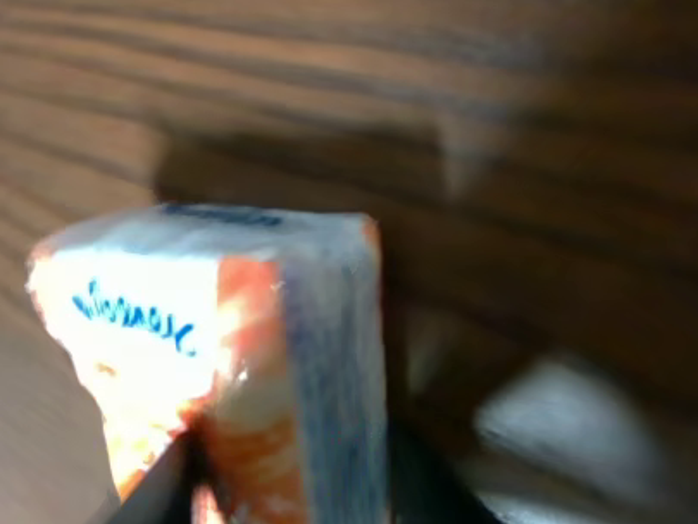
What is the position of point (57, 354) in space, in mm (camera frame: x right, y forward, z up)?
(-81, 146, -26)

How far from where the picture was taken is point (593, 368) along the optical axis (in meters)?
0.078

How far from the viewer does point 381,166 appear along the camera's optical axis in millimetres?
84

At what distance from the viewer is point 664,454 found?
7.8 cm

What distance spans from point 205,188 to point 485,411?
0.200 feet

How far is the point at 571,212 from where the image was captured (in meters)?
0.074

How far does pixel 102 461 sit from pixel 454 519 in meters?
0.124

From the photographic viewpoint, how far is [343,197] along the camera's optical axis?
0.088 metres

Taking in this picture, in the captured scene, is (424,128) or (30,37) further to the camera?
(30,37)

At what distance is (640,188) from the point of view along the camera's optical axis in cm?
7.0

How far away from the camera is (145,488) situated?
6.9 cm

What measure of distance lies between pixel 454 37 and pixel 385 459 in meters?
0.062

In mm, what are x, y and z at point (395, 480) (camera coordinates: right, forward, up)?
(7, 83, -32)

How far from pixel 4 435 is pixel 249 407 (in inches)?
6.24

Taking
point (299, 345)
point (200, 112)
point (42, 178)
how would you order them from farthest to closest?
point (42, 178)
point (200, 112)
point (299, 345)

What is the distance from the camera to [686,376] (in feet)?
0.241

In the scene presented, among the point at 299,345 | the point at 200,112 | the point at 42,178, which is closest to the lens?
the point at 299,345

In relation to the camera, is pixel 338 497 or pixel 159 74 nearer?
pixel 338 497

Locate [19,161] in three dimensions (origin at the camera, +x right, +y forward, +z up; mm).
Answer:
(-80, 128, 25)

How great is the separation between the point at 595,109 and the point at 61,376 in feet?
0.476

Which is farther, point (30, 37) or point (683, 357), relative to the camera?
point (30, 37)

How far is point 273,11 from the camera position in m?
0.084

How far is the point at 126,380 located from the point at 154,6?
64 mm
